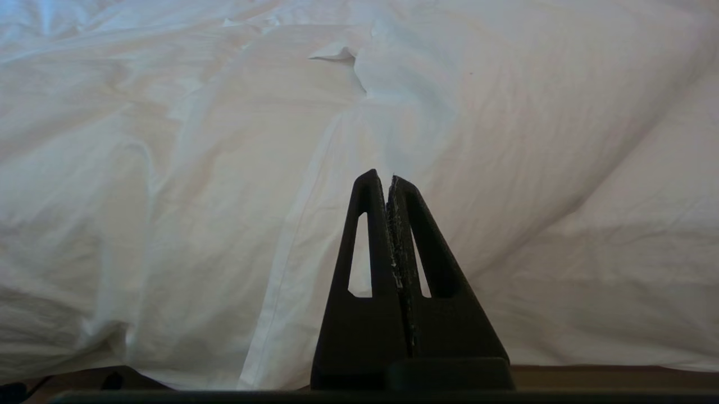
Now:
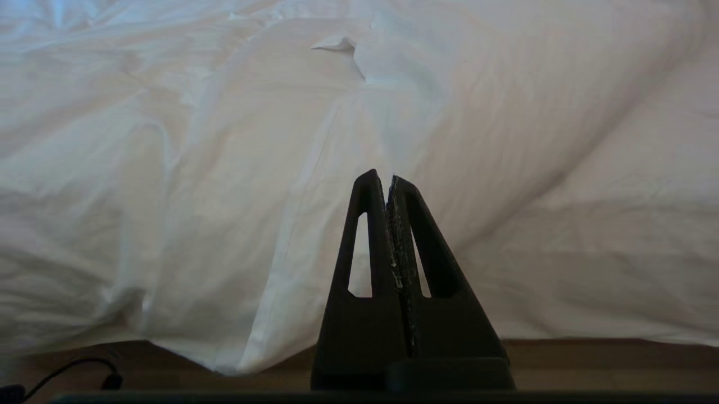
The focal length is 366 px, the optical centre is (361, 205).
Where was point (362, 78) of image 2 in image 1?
[363, 92]
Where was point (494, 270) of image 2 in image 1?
[504, 296]
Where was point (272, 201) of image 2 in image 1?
[266, 229]
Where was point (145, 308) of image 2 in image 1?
[128, 342]
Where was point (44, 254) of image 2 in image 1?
[17, 285]
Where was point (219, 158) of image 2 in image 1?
[209, 181]
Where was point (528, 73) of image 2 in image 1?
[544, 89]
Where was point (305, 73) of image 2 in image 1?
[302, 86]
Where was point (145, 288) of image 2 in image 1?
[128, 321]
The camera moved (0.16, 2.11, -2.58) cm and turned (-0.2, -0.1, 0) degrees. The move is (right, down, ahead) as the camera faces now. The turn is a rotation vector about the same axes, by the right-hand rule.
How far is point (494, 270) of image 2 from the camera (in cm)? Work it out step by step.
Match in image 1: (504, 296)
Lens distortion: small
Corrected for the turn = (504, 296) rotated by (0.2, 0.1, 0) degrees = (505, 295)
Shift in y = 295 − 270 = 25 px
Pixels from centre = 295 − 205 = 90 px
Depth = (focal length × move down − pixels from centre × move ahead) / shift = (366 × 2.11 − 90 × (-2.58)) / 25 = (772.26 − (-232.2)) / 25 = 1004.46 / 25 = 40.2 cm
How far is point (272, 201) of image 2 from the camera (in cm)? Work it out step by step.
Match in image 1: (266, 229)
Lens distortion: small
Corrected for the turn = (266, 229) rotated by (0.2, 0.1, 0) degrees = (267, 228)
Shift in y = 228 − 201 = 27 px
Pixels from centre = 228 − 205 = 23 px
Depth = (focal length × move down − pixels from centre × move ahead) / shift = (366 × 2.11 − 23 × (-2.58)) / 27 = (772.26 − (-59.34)) / 27 = 831.6 / 27 = 30.8 cm
